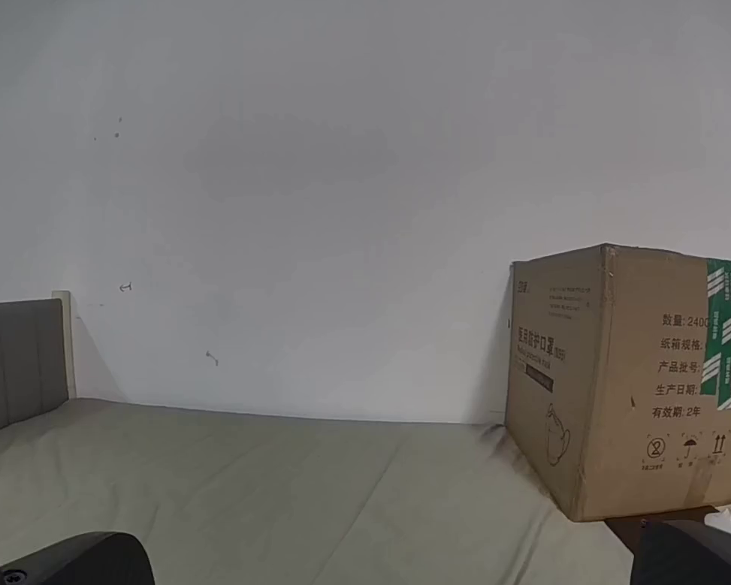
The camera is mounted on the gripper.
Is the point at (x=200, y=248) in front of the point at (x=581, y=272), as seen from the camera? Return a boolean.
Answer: False
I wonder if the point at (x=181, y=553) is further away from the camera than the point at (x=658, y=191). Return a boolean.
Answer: False
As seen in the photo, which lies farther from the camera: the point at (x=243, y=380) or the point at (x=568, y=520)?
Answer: The point at (x=243, y=380) sits farther back.
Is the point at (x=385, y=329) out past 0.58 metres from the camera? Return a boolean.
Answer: True
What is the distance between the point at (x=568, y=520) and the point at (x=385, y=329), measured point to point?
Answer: About 0.76 metres, straight-line.
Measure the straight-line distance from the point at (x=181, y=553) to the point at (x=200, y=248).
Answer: roughly 0.98 metres
